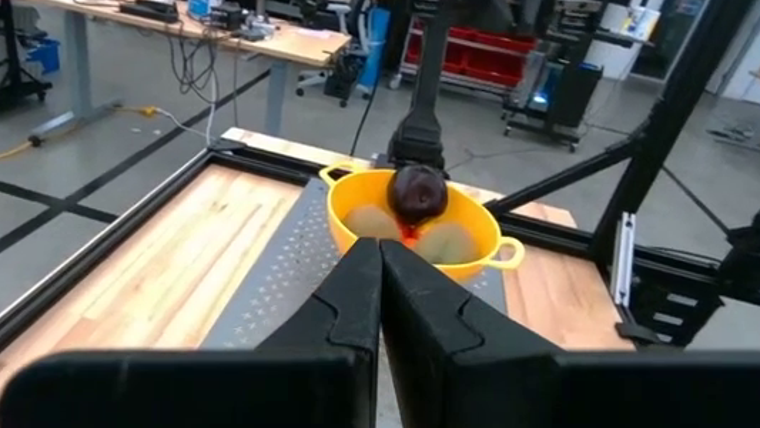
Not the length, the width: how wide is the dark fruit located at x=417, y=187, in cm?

Just about 5.4 cm.

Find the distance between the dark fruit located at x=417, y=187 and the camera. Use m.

Estimated at 0.423 m.

